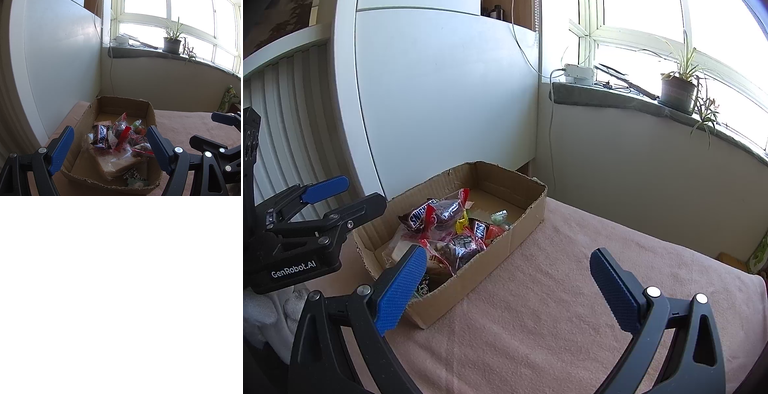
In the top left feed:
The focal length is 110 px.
Does pixel <89, 81> sit beyond the 310 mm mark from the camera? Yes
Is the wrapped sandwich located at <122, 162> in excess of 270 mm from the lens? No
Compared with the white adapter located at <121, 41>, is the open cardboard box located at <151, 114> closer to the camera? Yes
Kindly provide the distance between the white cabinet located at <57, 57> and the white adapter located at <121, 41>. 581 mm
What's the 3D distance the open cardboard box located at <151, 114> to the potted plant located at <172, 43>? 640 mm
